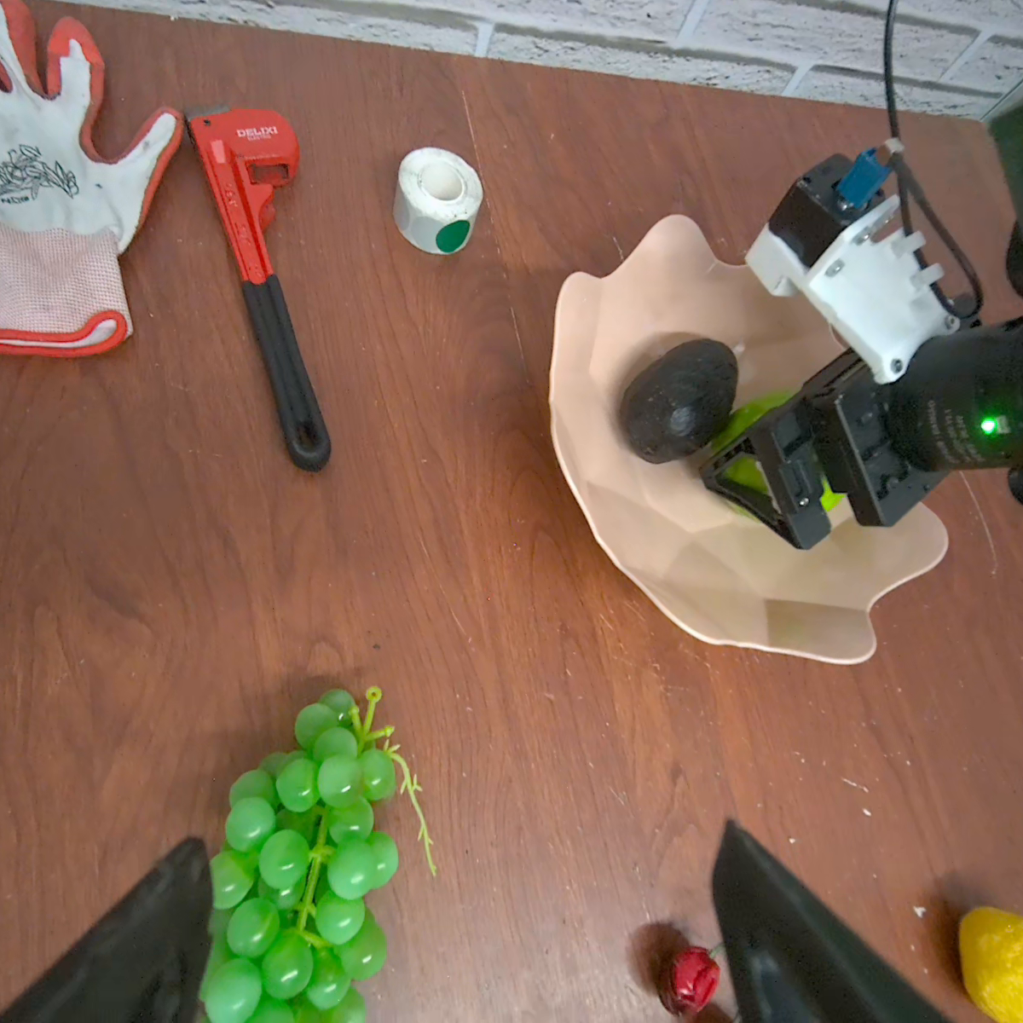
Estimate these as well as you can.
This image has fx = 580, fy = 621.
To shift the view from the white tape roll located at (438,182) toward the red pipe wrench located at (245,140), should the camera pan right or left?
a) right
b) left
b

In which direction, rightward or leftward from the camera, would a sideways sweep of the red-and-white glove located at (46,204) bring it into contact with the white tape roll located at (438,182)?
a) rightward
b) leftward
a

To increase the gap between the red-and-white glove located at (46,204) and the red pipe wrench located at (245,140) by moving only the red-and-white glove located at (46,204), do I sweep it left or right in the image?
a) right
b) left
b

